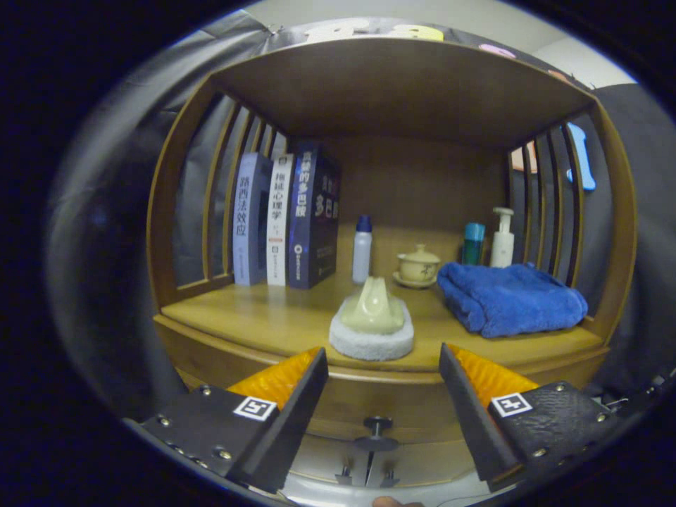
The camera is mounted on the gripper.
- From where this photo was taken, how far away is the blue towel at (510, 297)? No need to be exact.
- Estimated at 182 millimetres.
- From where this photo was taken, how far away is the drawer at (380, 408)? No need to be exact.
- Estimated at 147 millimetres.
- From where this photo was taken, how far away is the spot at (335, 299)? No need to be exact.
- Estimated at 321 millimetres.
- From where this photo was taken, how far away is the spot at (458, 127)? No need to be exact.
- Estimated at 352 millimetres.
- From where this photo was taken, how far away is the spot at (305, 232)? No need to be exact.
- Estimated at 361 millimetres.
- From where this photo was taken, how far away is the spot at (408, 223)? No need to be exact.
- Estimated at 481 millimetres.
